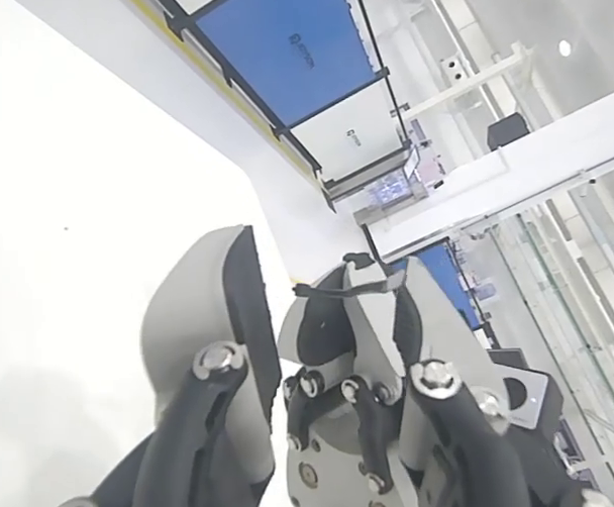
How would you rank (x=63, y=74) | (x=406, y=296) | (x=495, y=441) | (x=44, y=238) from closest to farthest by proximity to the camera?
(x=495, y=441), (x=406, y=296), (x=44, y=238), (x=63, y=74)

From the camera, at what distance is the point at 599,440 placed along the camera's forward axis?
6211 mm

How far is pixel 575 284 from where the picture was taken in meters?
6.46

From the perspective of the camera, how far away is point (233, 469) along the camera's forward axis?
0.10m

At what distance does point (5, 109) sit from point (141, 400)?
0.25 metres

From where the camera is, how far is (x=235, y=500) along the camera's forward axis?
9.8 centimetres

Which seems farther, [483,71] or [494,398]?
[483,71]

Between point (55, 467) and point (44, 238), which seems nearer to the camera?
point (55, 467)

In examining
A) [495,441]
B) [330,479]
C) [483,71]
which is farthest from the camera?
[483,71]

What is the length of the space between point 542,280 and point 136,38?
622.2cm

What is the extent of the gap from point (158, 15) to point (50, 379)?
2.98m

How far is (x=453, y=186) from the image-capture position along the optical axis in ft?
20.82

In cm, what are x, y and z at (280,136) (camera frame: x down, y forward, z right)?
(-106.6, 438.6, -24.1)

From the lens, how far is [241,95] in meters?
3.74

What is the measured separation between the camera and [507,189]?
6.03m

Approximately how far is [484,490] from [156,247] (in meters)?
0.45

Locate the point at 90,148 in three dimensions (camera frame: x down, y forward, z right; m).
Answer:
(-0.098, 0.451, -0.202)

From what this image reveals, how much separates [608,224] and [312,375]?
24.135ft

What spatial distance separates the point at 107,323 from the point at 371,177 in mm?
5256

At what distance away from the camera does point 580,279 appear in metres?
6.41

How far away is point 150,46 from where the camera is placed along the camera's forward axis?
2.52 m

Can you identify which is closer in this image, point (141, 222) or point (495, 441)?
point (495, 441)

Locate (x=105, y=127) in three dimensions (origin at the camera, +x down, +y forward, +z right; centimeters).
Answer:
(-12.8, 49.2, -20.6)
